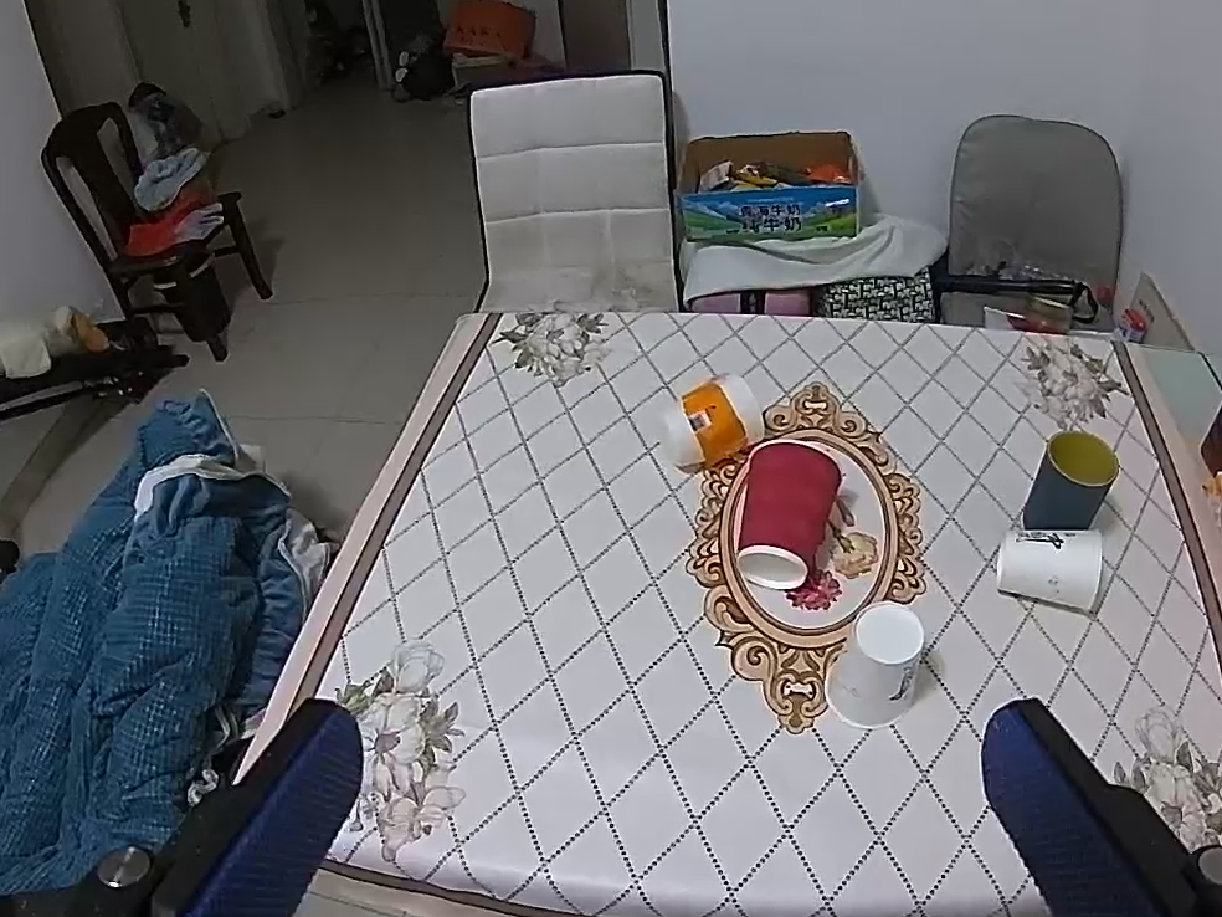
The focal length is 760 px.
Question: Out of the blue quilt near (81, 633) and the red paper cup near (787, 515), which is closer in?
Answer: red paper cup

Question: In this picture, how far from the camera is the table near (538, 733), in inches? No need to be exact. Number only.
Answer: 23

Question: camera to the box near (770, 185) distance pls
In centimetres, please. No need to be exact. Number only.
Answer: 141

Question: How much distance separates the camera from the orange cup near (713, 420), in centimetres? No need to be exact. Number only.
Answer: 74

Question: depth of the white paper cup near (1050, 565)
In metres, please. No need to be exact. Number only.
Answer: 0.61

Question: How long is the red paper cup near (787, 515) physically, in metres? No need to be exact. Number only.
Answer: 0.14

